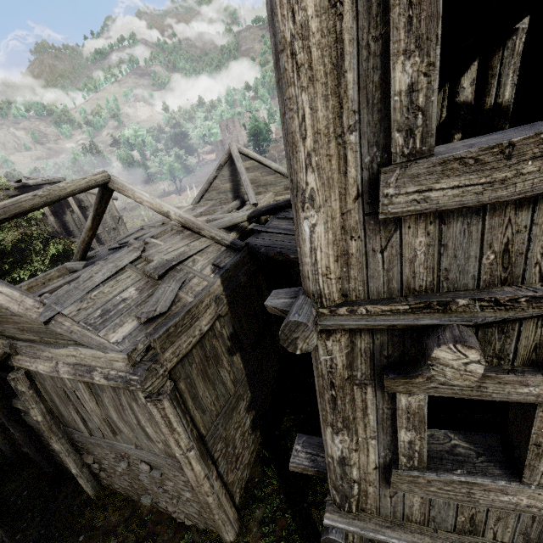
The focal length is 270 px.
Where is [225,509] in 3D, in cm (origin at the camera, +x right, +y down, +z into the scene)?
(-108, 556, 635)

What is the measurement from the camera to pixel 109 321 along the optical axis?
550cm

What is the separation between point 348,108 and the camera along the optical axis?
1715 mm

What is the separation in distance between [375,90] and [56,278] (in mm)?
14169

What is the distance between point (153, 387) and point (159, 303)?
173 centimetres

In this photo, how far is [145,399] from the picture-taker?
5.09 metres

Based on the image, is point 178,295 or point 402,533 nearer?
point 402,533

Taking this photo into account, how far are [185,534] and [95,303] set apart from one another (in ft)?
21.3

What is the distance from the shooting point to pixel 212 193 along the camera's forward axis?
18750 mm

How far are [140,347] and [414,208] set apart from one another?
17.3ft

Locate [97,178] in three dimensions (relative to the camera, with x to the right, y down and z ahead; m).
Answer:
(-5.51, -2.94, 8.58)

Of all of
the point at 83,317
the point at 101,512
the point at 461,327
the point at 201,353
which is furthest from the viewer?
the point at 101,512

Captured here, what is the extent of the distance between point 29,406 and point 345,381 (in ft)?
29.1

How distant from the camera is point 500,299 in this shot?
5.76 ft

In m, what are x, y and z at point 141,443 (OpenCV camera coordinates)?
(-3.00, 3.96, 6.26)

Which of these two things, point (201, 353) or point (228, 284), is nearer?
point (201, 353)

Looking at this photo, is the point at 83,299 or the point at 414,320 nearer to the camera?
the point at 414,320

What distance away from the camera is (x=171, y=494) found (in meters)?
6.94

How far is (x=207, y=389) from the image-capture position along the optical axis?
660 cm

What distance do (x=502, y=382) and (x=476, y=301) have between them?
0.71 m

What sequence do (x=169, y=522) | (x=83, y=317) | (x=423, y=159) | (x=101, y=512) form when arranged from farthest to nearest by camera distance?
1. (x=101, y=512)
2. (x=169, y=522)
3. (x=83, y=317)
4. (x=423, y=159)

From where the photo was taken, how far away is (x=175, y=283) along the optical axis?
21.9ft

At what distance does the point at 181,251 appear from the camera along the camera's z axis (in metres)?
7.66
